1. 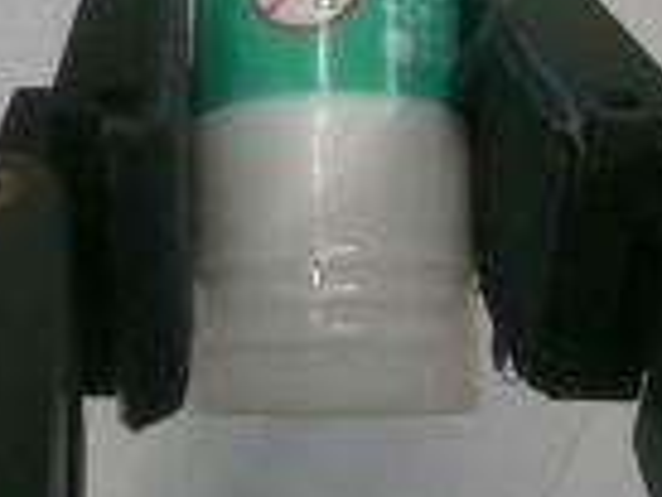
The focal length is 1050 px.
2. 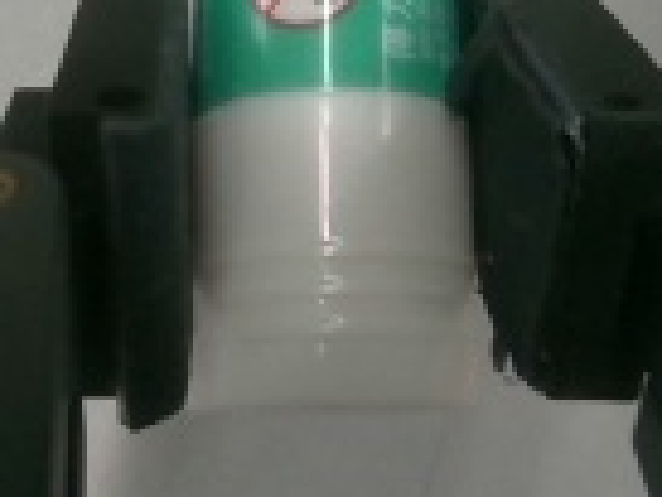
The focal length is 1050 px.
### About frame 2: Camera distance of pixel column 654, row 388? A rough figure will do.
About 78 mm.

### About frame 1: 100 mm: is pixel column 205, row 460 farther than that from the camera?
Yes.

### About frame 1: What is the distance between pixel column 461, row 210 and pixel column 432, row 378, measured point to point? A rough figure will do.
About 13 mm.

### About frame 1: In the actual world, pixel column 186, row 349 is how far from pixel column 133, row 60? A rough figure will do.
About 22 mm.

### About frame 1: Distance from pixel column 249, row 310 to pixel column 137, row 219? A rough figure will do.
About 11 mm.

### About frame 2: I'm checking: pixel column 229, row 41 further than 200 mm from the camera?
No.

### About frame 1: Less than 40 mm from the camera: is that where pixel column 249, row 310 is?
No.

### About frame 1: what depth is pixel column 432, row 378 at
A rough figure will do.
About 80 mm.

